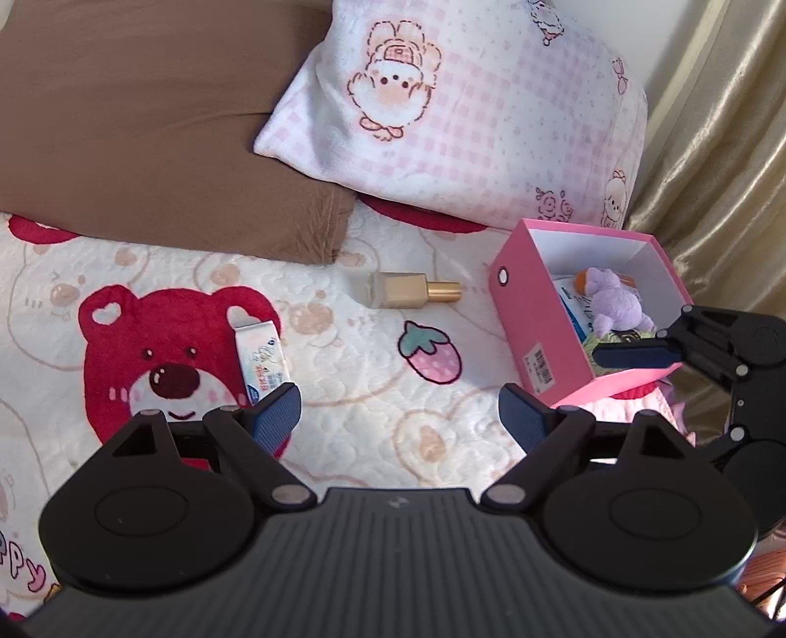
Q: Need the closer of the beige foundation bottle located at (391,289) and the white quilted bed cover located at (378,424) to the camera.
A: the white quilted bed cover
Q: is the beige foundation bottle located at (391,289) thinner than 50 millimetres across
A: yep
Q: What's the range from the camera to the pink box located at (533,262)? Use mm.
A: 378 millimetres
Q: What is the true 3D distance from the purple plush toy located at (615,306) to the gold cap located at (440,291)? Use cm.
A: 21.8 centimetres
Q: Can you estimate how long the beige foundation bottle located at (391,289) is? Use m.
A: 0.111 metres
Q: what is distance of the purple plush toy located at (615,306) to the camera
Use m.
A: 0.389 metres
